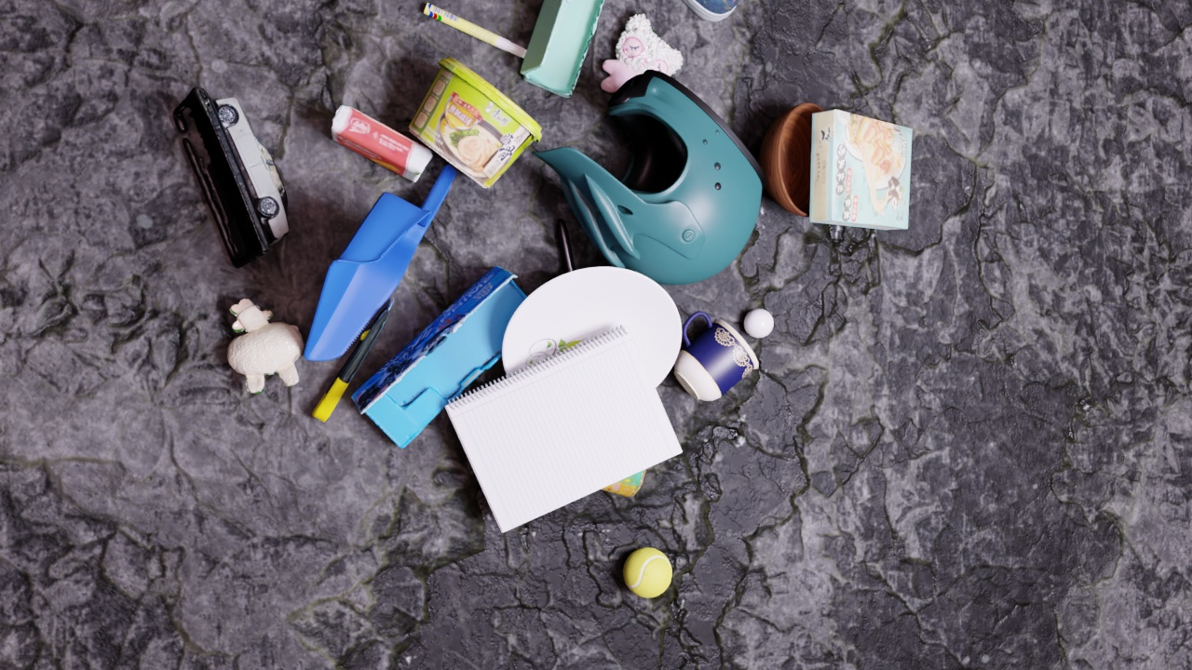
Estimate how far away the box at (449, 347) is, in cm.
102.9
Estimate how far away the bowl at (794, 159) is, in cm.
114.6
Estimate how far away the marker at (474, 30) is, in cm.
105.8
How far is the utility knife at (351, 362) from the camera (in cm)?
104.3
